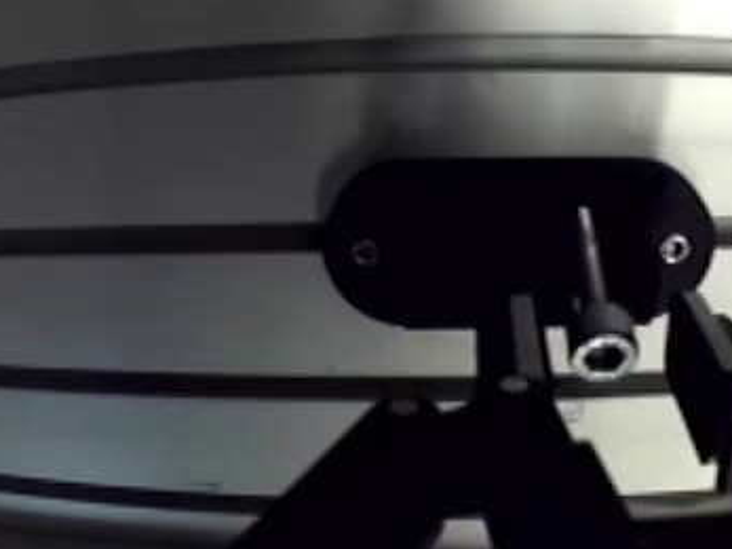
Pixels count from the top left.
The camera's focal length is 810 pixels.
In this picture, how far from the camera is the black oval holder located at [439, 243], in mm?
about 207 mm
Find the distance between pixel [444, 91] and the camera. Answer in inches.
about 8.0 in
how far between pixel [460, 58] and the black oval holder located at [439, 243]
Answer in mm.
about 49 mm
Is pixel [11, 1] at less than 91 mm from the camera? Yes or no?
no
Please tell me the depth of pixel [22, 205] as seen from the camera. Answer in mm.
about 230 mm
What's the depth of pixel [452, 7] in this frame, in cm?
about 19.2 cm
